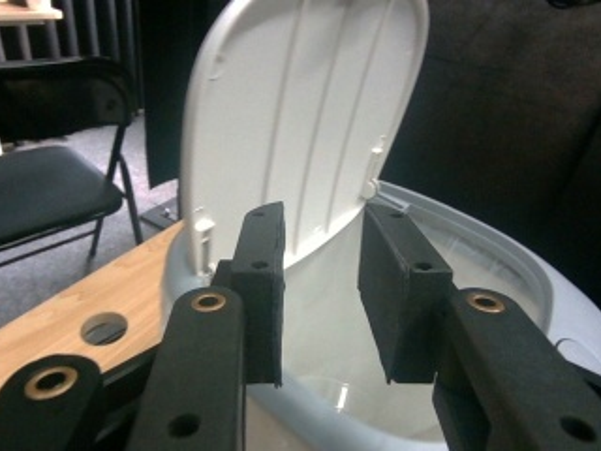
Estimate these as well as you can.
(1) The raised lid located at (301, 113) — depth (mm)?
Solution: 188 mm
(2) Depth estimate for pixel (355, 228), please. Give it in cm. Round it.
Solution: 31 cm
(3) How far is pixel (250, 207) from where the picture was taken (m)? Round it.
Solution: 0.19 m
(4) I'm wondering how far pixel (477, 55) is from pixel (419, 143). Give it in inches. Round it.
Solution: 10 in
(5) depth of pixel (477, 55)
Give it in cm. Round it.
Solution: 105 cm
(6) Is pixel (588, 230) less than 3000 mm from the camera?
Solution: yes
